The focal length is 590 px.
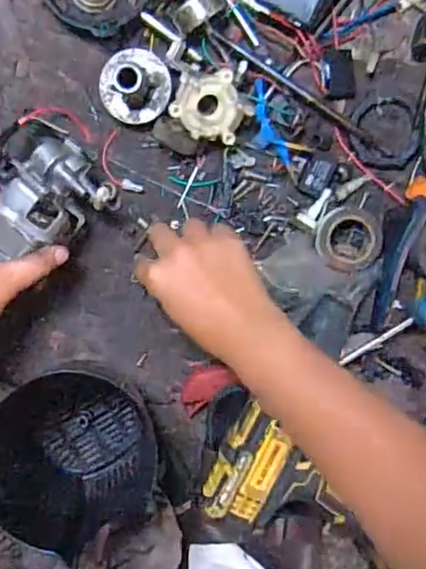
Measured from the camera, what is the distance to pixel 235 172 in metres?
0.497

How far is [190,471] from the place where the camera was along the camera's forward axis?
525 millimetres

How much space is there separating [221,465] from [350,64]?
34.1cm

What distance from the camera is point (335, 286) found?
487 mm

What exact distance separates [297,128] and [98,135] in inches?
6.59

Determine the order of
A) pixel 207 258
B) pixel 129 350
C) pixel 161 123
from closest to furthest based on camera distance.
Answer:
pixel 207 258 → pixel 161 123 → pixel 129 350

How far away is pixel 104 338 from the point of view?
1.699 feet

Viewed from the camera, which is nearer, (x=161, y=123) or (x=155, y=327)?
(x=161, y=123)

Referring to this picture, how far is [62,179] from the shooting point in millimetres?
432

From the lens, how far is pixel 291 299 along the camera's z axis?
49.3cm

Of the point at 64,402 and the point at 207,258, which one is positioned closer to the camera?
the point at 207,258

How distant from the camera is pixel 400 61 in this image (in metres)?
0.487

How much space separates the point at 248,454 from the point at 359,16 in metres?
0.370

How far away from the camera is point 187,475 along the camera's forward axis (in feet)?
1.718

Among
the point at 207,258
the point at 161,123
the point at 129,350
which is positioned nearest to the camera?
the point at 207,258

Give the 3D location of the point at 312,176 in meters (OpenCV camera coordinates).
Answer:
(0.083, -0.090, 0.492)

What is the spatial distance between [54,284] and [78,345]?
5.7cm

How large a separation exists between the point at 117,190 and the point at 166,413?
20.0 centimetres

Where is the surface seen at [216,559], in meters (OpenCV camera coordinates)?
(0.003, 0.229, 0.502)

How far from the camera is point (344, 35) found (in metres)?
0.498

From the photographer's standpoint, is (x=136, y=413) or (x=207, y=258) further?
(x=136, y=413)

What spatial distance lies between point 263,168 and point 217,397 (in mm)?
200

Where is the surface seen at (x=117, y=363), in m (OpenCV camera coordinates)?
(-0.084, 0.069, 0.519)
